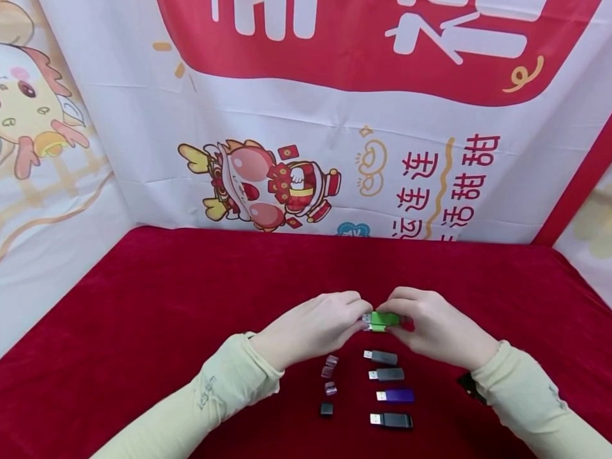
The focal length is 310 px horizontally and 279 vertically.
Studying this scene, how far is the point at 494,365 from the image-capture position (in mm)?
300

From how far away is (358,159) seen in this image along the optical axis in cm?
62.1

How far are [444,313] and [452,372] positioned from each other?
178 millimetres

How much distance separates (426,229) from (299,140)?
0.362 m

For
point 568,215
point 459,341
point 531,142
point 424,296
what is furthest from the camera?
point 568,215

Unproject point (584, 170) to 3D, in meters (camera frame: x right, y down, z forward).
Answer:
(0.583, -0.137, 0.589)

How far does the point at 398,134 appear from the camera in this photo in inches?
22.61

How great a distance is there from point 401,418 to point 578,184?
0.643 m

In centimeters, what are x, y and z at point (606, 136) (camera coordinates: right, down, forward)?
(57.9, -20.1, 53.9)

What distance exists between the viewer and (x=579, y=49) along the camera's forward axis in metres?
0.432

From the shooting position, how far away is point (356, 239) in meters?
0.724

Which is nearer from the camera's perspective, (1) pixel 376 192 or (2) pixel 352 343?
(2) pixel 352 343

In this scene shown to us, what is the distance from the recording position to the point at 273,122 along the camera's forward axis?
1.916 feet

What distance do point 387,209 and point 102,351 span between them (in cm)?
58.6

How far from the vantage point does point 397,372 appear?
1.443 feet

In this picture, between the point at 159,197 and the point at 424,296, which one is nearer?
the point at 424,296

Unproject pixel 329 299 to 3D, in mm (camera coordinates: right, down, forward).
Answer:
(28, 89, 354)

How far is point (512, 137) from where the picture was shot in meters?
0.530

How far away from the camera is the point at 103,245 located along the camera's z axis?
0.698 metres

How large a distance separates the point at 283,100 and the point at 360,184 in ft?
0.790

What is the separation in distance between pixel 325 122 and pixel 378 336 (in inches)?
16.94

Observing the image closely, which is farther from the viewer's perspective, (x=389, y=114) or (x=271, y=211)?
(x=271, y=211)

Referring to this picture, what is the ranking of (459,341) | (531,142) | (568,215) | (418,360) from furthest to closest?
(568,215) → (531,142) → (418,360) → (459,341)
